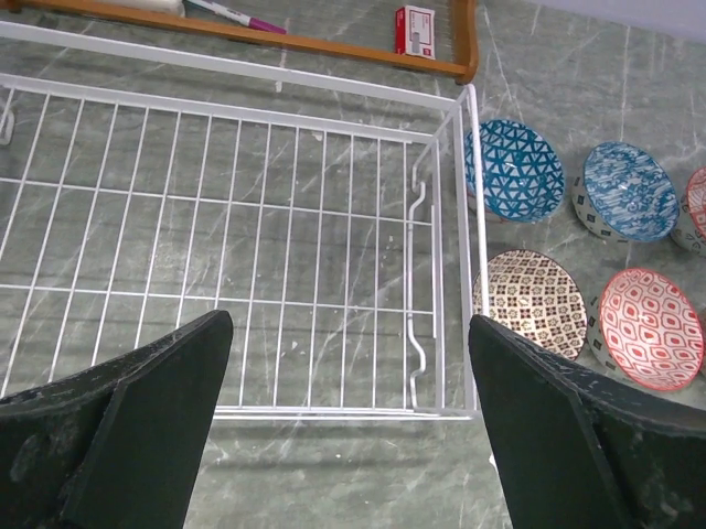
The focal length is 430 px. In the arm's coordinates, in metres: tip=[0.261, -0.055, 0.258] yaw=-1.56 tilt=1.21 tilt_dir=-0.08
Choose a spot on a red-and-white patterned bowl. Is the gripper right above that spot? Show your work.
Red-and-white patterned bowl: at (645, 335)
Where the gripper would land: (290, 378)
Gap right in the image: about 0.371 m
Gap up in the image: about 0.050 m
Image right, in the arm's axes = (cos(yaw), sin(yaw)) = (cos(-1.56), sin(-1.56)) = (0.011, -1.000)
Image up, in the arm's axes = (-sin(yaw), cos(yaw)) = (1.000, 0.011)
Move = gap right * image right + gap up * image up = 0.371 * (0.011, -1.000) + 0.050 * (1.000, 0.011) = (0.054, -0.370) m
Goal = tip + move = (0.261, -0.055) + (0.054, -0.370) = (0.315, -0.425) m
Length of the move = sqrt(0.054^2 + (-0.370)^2) = 0.374 m
Lined up (within 0.02 m)? 0.374 >= 0.02, so no
